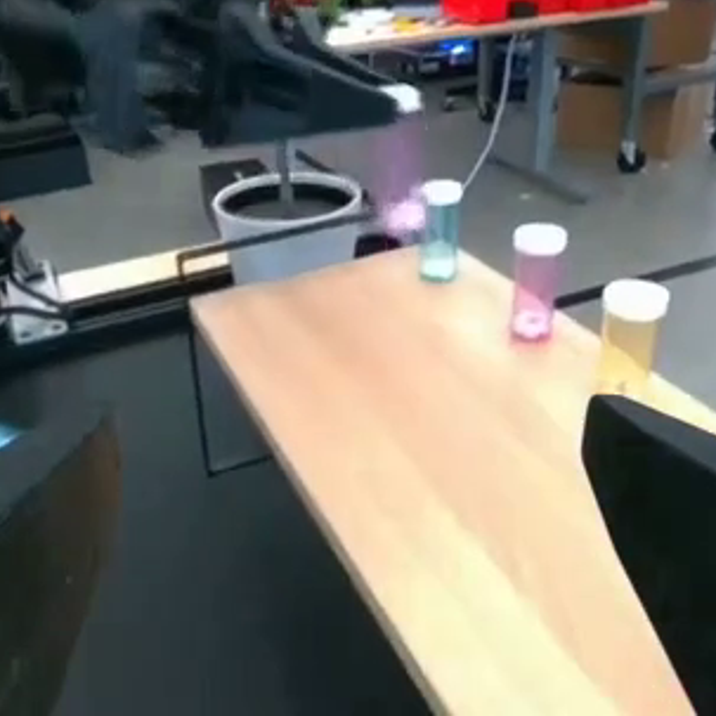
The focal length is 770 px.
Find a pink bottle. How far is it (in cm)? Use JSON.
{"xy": [537, 280], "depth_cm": 41.5}
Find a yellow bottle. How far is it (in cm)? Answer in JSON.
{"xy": [629, 329], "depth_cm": 34.3}
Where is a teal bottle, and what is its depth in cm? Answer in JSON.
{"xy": [438, 232], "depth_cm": 49.6}
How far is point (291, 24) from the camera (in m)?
0.366
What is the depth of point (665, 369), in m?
2.110
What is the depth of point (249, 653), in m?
0.433
